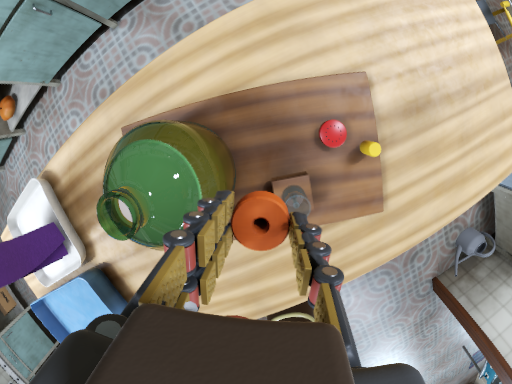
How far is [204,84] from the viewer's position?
379 mm

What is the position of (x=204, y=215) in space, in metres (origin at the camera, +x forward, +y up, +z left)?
(0.128, -0.013, 0.028)

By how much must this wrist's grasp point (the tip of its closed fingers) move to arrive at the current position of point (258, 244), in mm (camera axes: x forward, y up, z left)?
(13, -13, 1)

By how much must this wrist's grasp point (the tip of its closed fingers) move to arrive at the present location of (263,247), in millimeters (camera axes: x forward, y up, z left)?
(14, -15, -3)

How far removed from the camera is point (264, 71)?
1.207ft

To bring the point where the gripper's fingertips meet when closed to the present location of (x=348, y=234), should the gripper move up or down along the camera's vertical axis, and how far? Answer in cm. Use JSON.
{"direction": "down", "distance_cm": 5.5}

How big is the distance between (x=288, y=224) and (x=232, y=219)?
4.2 cm

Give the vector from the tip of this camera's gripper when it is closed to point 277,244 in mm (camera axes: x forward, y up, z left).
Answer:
(12, -13, -14)

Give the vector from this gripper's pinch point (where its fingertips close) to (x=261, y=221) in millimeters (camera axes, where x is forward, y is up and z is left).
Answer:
(31, 3, -2)

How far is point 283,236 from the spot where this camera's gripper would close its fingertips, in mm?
22

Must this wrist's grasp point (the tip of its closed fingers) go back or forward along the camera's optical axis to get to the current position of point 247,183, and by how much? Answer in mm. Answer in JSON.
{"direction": "forward", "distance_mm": 243}

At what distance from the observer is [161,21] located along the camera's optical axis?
1067 mm

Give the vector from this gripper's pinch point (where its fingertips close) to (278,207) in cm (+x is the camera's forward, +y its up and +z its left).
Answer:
(0.4, 1.7, -1.4)

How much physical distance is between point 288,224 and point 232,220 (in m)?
0.042

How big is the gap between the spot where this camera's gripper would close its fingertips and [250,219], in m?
0.013

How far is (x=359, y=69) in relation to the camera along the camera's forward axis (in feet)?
1.162

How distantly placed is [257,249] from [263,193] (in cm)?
4.4

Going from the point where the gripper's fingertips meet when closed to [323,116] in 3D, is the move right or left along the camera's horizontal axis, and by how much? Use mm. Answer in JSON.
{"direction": "right", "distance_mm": 109}

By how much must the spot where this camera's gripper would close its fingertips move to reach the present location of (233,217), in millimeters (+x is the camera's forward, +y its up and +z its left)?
(9, 9, 19)

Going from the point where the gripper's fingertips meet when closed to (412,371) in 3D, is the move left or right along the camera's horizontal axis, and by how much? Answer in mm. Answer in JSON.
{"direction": "right", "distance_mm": 33}
